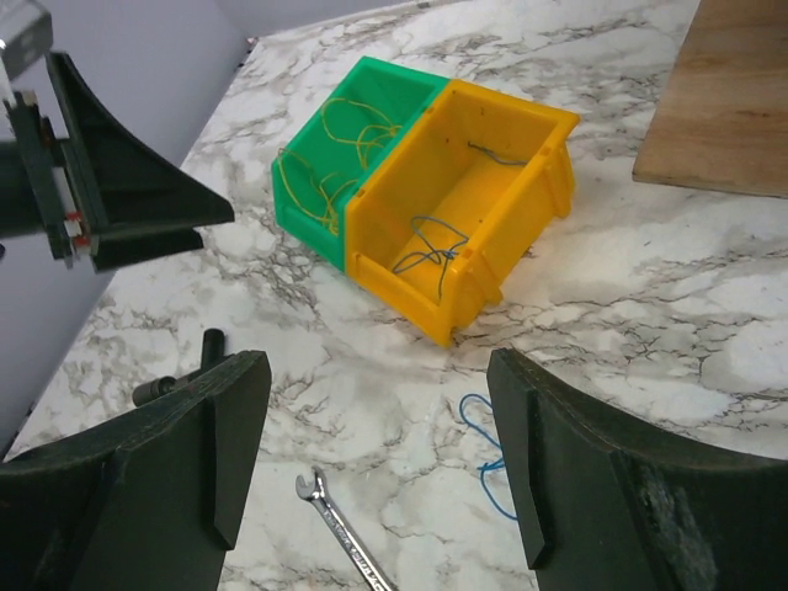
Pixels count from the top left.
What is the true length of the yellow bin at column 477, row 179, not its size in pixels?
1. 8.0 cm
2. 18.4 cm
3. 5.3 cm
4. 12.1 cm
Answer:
2
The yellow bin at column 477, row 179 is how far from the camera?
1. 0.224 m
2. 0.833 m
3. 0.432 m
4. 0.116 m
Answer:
3
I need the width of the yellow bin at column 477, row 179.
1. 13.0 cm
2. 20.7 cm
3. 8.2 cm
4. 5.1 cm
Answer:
1
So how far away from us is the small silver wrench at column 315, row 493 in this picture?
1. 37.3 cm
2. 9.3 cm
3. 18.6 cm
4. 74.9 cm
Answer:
1
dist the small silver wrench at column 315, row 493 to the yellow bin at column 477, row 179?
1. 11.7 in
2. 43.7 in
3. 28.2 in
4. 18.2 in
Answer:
1
